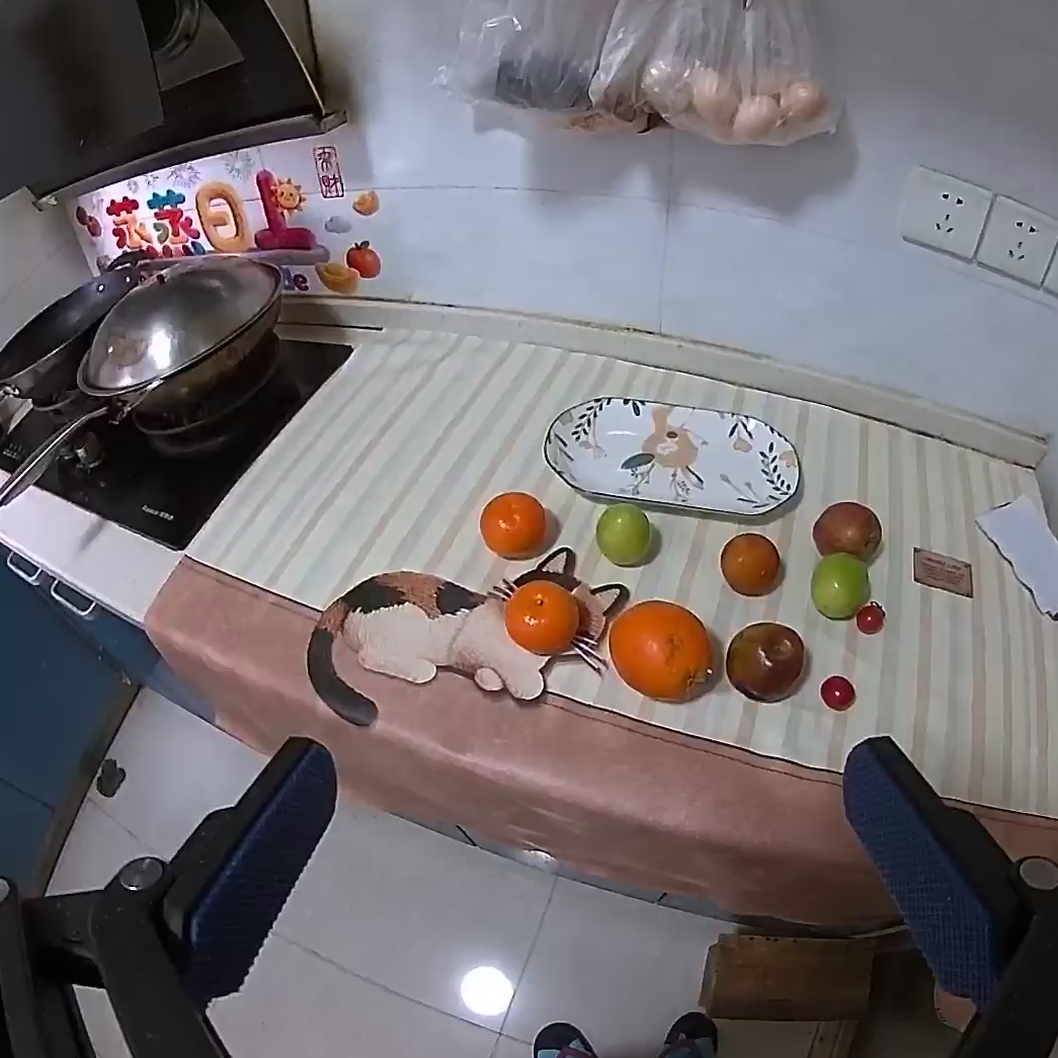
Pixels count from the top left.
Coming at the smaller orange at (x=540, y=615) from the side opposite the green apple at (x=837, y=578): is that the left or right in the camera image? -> Left
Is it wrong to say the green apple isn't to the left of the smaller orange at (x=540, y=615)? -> No
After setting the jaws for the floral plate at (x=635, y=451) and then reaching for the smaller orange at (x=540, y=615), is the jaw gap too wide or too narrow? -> Too wide
